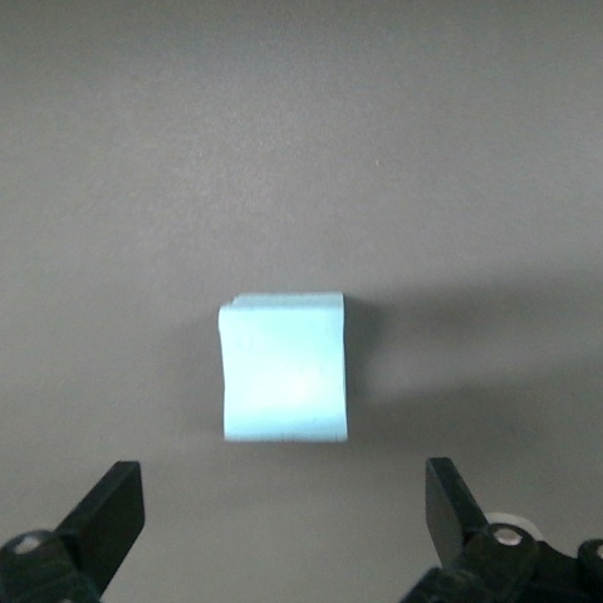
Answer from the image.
For the fingers to point right at the blue block located at (284,368), the wrist-cam view says move up.
The sideways correction needed to align the end effector with the blue block located at (284,368) is 0.2 in left.
Along the gripper's pointing direction, the blue block located at (284,368) lies ahead of the fingertips by 2.6 in.
